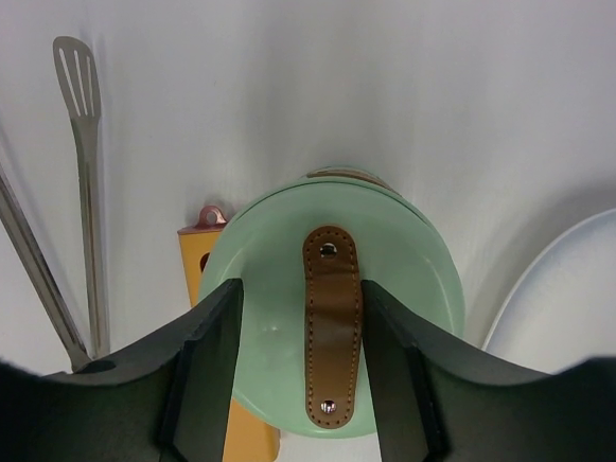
Q1. tcp to the white oval plate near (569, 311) along the approach axis, how far
A1. Roughly 7.1 centimetres.

Q2. Say the depth of the round green lid.
A2. I'd estimate 15.7 centimetres.

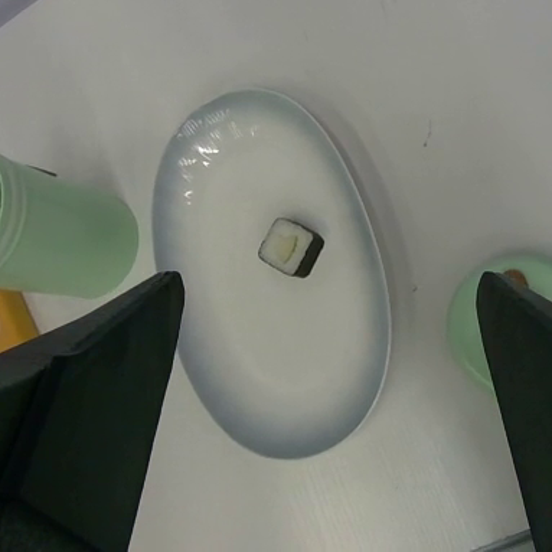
Q3. tcp to the white plate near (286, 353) along the approach axis, how far
A3. Roughly 13.1 centimetres.

